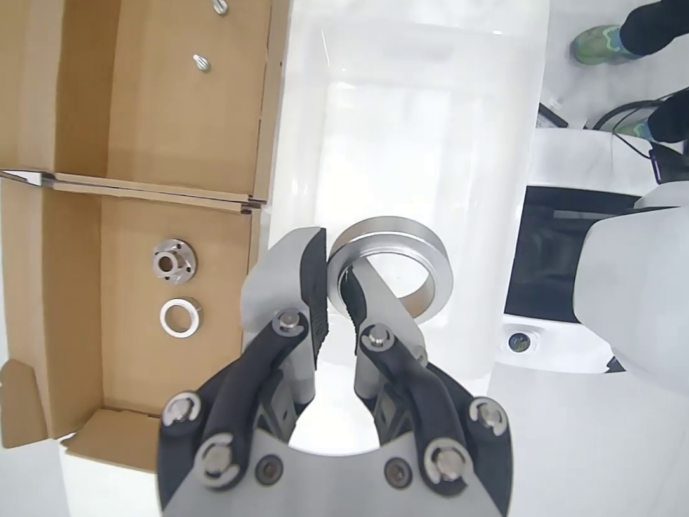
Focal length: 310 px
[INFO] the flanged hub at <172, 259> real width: 5.0 cm
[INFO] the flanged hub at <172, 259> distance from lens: 34.8 cm
